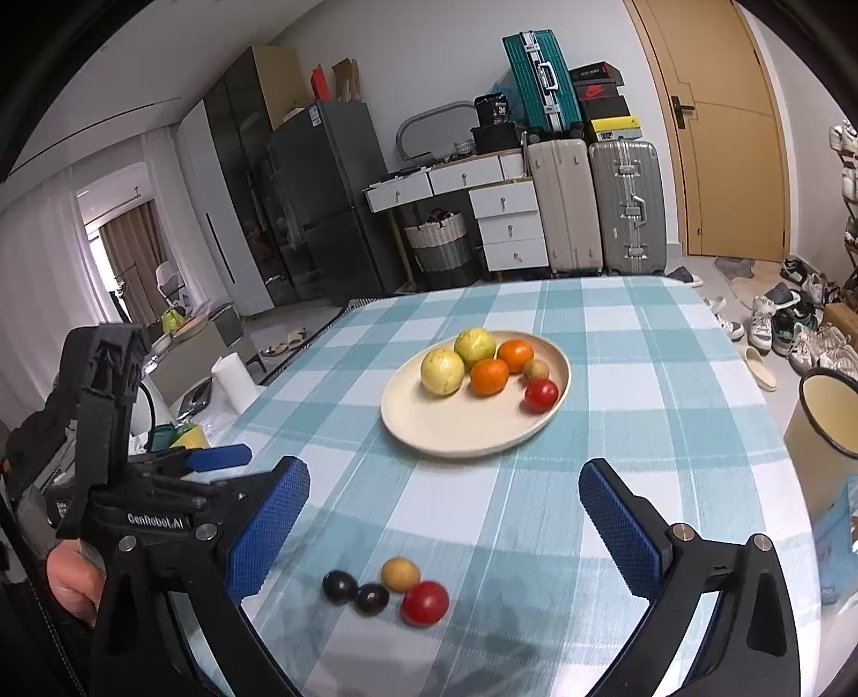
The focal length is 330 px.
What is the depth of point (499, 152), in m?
1.35
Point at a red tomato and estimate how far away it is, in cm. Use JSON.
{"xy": [540, 395], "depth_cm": 28.3}
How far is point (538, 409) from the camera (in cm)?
28.6
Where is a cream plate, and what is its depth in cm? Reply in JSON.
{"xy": [463, 424], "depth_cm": 31.2}
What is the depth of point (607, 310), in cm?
42.4
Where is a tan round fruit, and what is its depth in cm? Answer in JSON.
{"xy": [400, 575], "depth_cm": 18.1}
